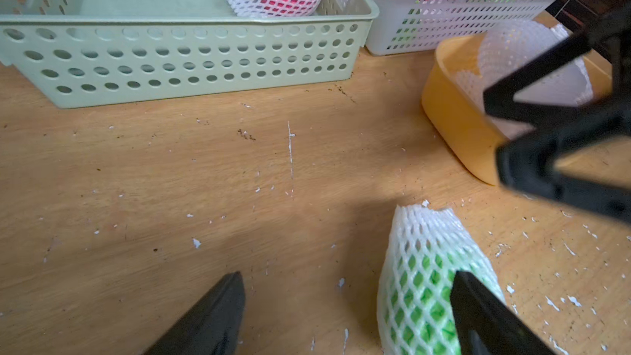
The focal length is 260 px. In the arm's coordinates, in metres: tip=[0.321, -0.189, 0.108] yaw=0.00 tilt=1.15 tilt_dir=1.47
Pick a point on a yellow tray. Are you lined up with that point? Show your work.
Yellow tray: pixel (454, 131)
Going straight down, the gripper lands at: (308, 318)
Offset right in the picture ≈ 0.132 m
Offset up in the picture ≈ 0.151 m
Picture right, in the arm's axes = (cos(yaw), sin(yaw)) = (cos(0.00), sin(0.00)) = (1.000, 0.000)
Picture up, in the arm's axes = (-sin(yaw), cos(yaw)) = (0.000, 1.000)
Move = offset right × picture right + offset up × picture up = 0.132 × (1.000, 0.000) + 0.151 × (0.000, 1.000) = (0.132, 0.151) m
Target = tip + move = (0.321, -0.189) + (0.132, 0.151) = (0.453, -0.038) m
Length of the move = √(0.132² + 0.151²) = 0.201 m
Lined up (within 0.02 m)? 0.201 ≥ 0.02, so no
